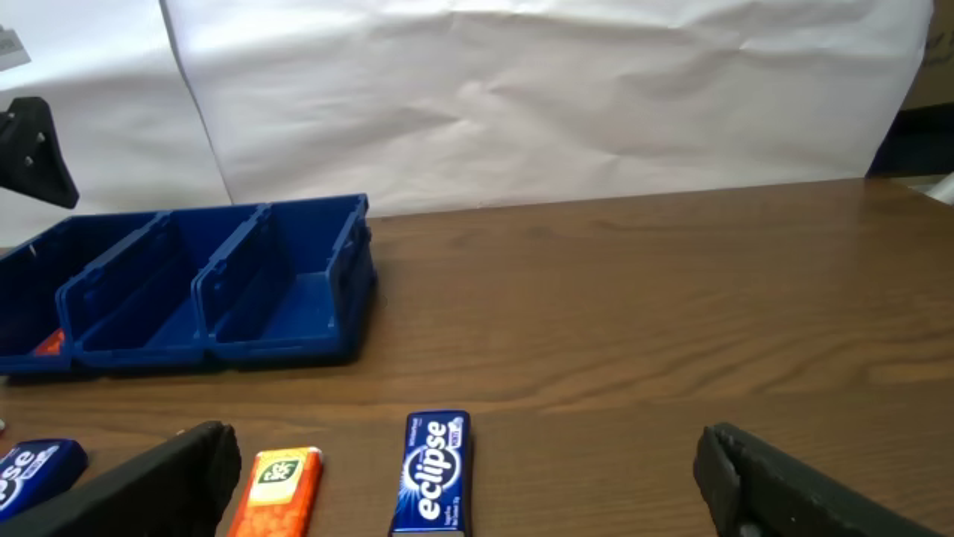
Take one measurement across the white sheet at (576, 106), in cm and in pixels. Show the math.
Real size ≈ 80.1 cm
Endpoints: (201, 106), (898, 106)
Apparent size = 898 − 201 = 697 px
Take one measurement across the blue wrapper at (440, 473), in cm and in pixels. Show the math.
Real size ≈ 3.7 cm
Endpoints: (402, 472), (470, 475)
Apparent size = √((470 − 402)² + (475 − 472)²) = 68 px
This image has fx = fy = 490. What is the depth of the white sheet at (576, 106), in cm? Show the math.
Distance from the camera = focal length × real size ÷ apparent size = 490 × 80.1 ÷ 697 = 56.3 cm
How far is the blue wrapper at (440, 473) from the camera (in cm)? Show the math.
Distance from the camera = focal length × real size ÷ apparent size = 490 × 3.7 ÷ 68 = 26.7 cm
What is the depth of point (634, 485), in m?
0.273
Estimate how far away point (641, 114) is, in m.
0.562
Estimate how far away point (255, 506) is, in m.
0.258
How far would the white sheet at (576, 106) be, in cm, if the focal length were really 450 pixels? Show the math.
Distance from the camera = focal length × real size ÷ apparent size = 450 × 80.1 ÷ 697 = 51.7 cm
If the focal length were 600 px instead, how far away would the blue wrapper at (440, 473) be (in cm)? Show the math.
Distance from the camera = focal length × real size ÷ apparent size = 600 × 3.7 ÷ 68 = 32.6 cm
